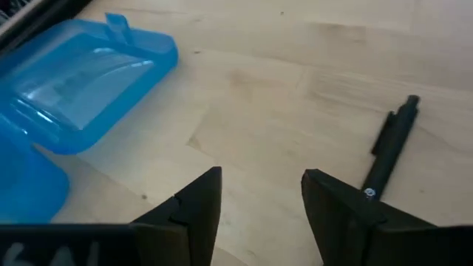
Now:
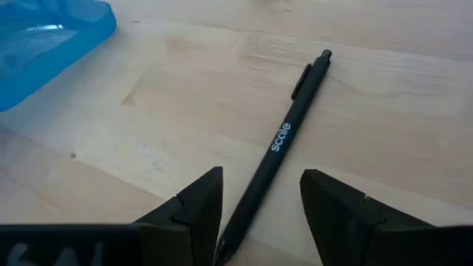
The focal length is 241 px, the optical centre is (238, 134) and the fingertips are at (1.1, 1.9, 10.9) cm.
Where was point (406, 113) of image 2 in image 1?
out of view
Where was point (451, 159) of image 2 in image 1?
out of view
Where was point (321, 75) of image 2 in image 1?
[408, 126]
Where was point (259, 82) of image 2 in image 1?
[330, 128]
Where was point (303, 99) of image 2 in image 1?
[389, 155]
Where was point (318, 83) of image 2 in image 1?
[405, 136]
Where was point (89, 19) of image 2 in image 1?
[153, 50]
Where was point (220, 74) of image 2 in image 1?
[287, 117]
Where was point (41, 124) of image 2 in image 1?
[115, 161]
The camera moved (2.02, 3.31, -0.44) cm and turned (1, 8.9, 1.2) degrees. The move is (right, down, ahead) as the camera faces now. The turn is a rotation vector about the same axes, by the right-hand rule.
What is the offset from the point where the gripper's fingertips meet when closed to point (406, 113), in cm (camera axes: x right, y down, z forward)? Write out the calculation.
Same point in image 1: out of view, so can't triangulate
Depth ≈ 13.3 cm
Right of the camera = (x − centre x) × depth / focal length = (406 − 238) × 13.3 / 241 = 9.3 cm
Down from the camera = (y − centre y) × depth / focal length = (113 − 134) × 13.3 / 241 = -1.2 cm
From the fingertips = (right, down, depth) − fingertips = (9.3, -1.2, 13.3) − (1.1, 1.9, 10.9) = (8.2, -3.1, 2.4) cm
If I closed now, would that point be between the fingertips? no
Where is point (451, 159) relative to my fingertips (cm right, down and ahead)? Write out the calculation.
Same point in image 1: out of view, so can't triangulate
Depth ≈ 11.7 cm
Right of the camera ≈ 10.5 cm
Down from the camera ≈ 1.2 cm
From the fingertips = (right, down, depth) − fingertips = (10.5, 1.2, 11.7) − (1.1, 1.9, 10.9) = (9.4, -0.7, 0.8) cm
If I closed now, would that point be between the fingertips? no
